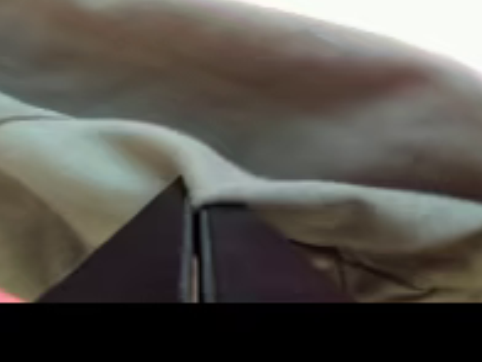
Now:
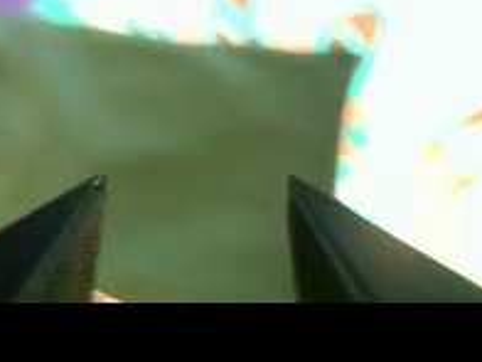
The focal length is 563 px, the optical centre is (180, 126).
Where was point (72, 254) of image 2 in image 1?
on the gripper
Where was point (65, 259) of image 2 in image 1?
on the gripper
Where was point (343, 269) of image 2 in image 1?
on the gripper
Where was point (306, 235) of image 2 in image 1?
on the gripper
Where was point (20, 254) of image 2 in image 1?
on the gripper
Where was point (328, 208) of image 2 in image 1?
on the gripper
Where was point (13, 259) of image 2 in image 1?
on the gripper
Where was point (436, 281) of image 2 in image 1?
on the gripper
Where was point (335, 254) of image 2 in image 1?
on the gripper
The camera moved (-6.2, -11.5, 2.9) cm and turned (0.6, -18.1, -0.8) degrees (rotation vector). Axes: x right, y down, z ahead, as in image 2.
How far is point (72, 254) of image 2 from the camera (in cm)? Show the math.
In image 1: it moves with the camera, so can't triangulate
Depth by eye ≈ 13.6 cm
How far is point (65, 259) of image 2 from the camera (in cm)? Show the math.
In image 1: it moves with the camera, so can't triangulate
Depth by eye ≈ 13.0 cm
